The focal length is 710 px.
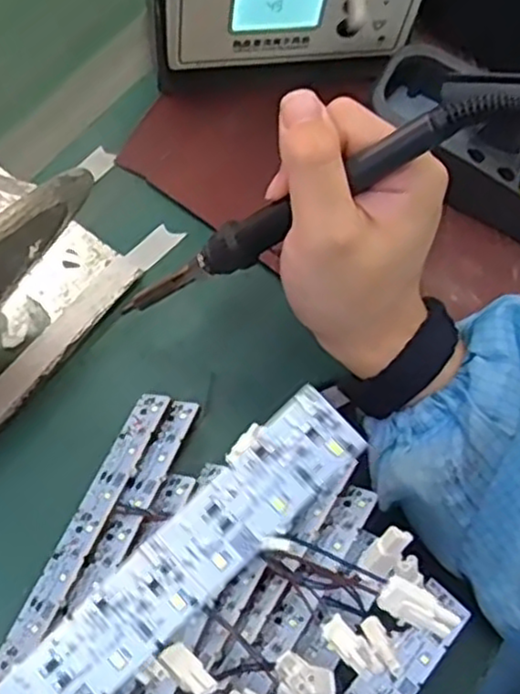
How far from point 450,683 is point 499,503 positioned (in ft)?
0.292

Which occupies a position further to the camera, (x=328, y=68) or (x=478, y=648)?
(x=328, y=68)

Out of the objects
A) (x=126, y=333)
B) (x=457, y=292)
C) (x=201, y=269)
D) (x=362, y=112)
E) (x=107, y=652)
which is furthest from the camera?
(x=457, y=292)

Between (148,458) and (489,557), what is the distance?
0.164 metres

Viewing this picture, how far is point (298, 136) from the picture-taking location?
27.7 centimetres

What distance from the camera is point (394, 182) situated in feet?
0.938

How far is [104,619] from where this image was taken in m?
0.209

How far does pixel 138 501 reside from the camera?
0.338m

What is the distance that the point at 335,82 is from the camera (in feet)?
1.531

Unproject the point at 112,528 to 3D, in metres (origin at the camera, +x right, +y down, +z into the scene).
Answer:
(-0.070, 0.086, 0.336)

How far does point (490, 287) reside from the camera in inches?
16.90

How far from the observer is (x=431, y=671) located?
341 mm

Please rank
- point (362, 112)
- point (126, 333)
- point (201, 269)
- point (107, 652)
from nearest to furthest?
1. point (107, 652)
2. point (362, 112)
3. point (201, 269)
4. point (126, 333)

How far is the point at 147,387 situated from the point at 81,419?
0.038 metres

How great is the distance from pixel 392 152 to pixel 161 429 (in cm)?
17.1

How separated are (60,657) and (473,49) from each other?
46.4 centimetres

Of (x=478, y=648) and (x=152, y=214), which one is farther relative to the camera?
(x=152, y=214)

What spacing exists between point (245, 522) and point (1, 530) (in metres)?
0.177

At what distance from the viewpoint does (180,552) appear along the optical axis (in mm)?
213

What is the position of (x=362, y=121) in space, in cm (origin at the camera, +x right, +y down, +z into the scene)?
(4.0, -9.0, 28.8)

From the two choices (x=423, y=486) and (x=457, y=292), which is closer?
(x=423, y=486)

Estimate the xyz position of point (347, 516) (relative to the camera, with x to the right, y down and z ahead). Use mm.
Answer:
(41, 82, 354)

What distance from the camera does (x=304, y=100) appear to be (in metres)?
0.281
